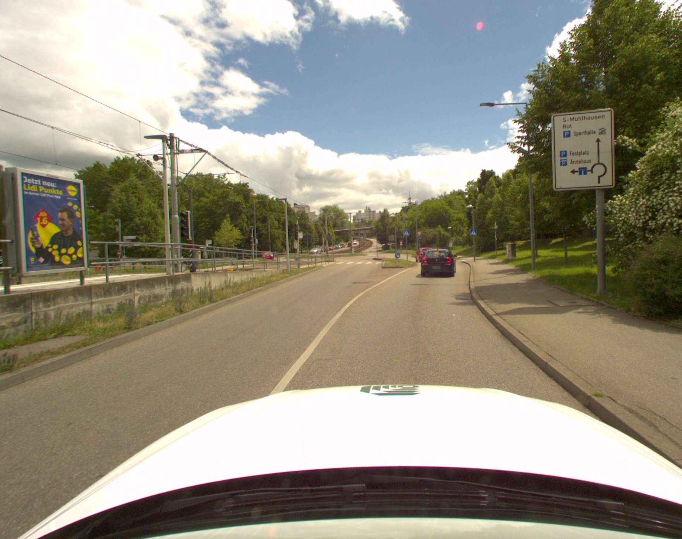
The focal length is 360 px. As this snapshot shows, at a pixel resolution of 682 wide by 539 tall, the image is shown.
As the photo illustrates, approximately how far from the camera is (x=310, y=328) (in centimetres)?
720

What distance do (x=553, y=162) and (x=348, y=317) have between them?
6371 mm

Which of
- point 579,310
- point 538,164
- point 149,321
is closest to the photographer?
point 579,310

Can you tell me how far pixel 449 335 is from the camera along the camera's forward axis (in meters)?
6.24

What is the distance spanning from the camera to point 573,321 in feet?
20.1

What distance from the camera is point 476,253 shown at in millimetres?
42653

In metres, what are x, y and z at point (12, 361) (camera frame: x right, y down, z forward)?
(-4.02, 1.11, 5.05)

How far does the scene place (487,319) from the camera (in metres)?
7.43

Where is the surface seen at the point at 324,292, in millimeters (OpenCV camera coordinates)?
(-534, 779, 12929)

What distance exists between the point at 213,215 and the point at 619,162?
213ft

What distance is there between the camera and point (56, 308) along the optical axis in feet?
24.6

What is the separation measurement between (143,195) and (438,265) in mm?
32816

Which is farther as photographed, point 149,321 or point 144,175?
point 144,175

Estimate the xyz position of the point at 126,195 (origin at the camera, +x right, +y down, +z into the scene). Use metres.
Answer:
(-20.26, -7.09, 36.87)

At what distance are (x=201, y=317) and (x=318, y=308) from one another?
272 centimetres

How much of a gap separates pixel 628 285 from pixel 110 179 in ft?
288

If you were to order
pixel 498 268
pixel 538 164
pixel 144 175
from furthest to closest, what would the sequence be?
1. pixel 144 175
2. pixel 498 268
3. pixel 538 164

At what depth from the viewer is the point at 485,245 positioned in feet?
137

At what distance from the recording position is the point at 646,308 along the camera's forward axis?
18.9ft

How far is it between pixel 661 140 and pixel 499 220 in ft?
96.7

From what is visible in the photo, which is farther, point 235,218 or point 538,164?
point 235,218

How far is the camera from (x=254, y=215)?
7855cm

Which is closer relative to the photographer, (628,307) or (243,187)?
(628,307)
